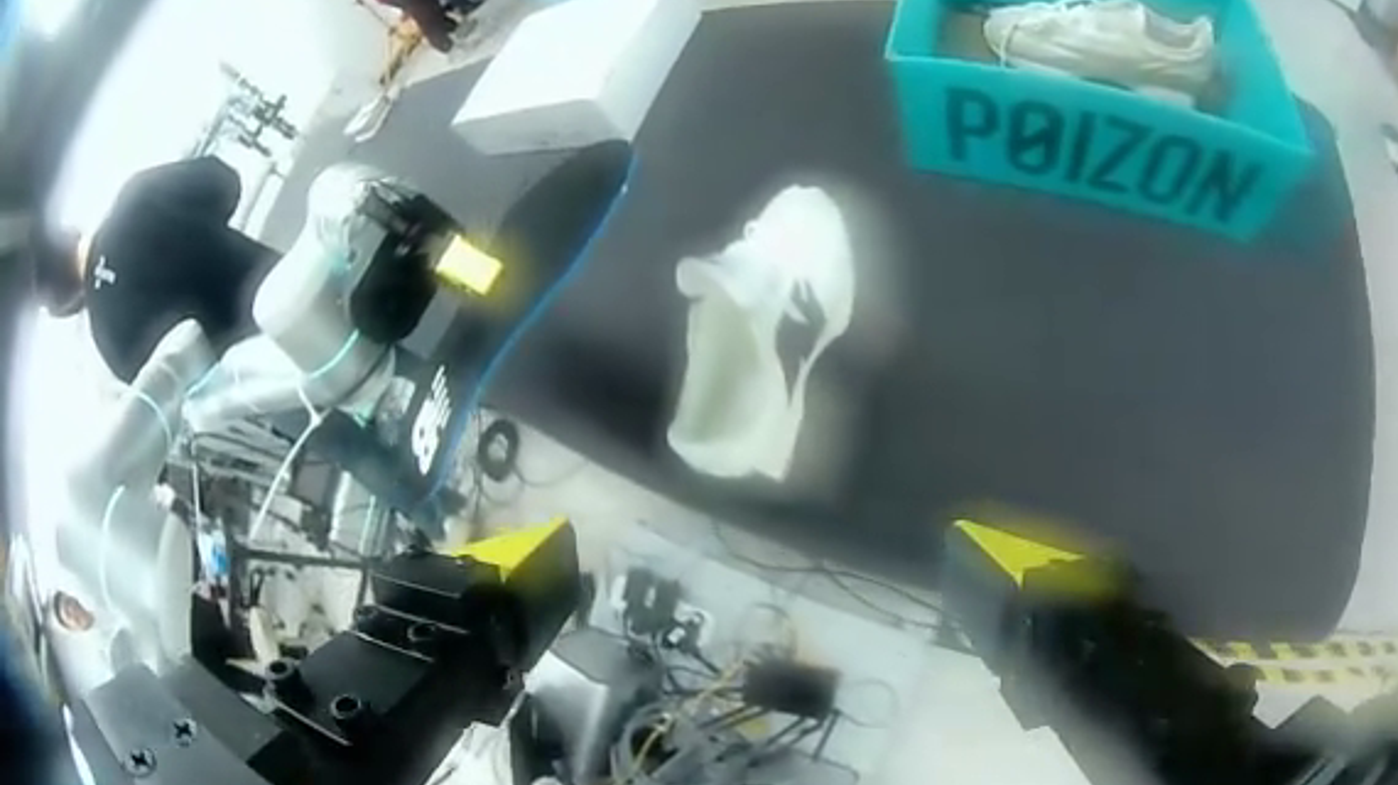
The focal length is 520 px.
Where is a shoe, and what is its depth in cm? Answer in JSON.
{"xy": [771, 298], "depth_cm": 41.2}
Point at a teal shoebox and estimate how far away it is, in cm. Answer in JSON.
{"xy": [1033, 128], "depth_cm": 38.9}
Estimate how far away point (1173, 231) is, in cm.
39.9
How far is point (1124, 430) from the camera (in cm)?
37.0
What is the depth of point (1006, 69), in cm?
34.2
